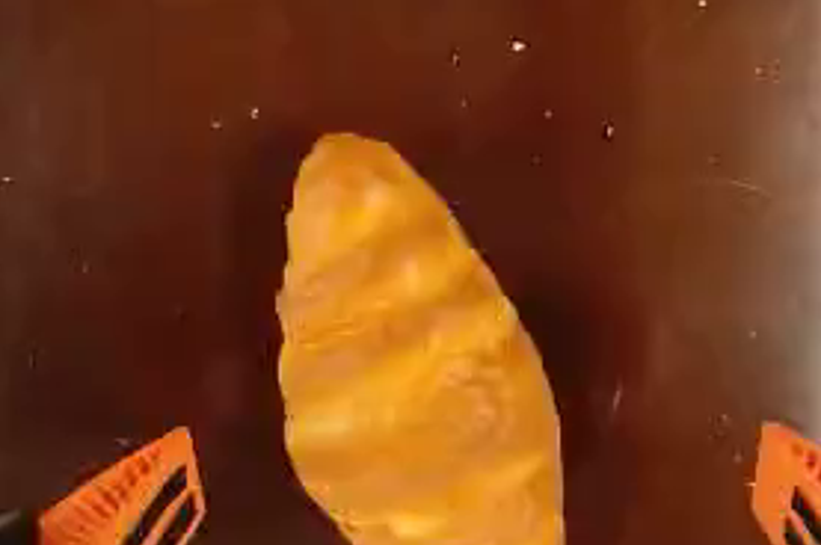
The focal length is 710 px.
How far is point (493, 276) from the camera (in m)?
0.18
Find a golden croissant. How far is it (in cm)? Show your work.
Pixel: (419, 398)
Edge pixels: (283, 392), (543, 376)
Span in pixels = √((543 - 283)² + (392 - 376)²) = 260 px
Actual span ≈ 6.3 cm
Depth = focal length × actual span / span in pixels = 710 × 6.3 / 260 = 17.2 cm
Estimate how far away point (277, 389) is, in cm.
19.8
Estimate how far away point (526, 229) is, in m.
0.20
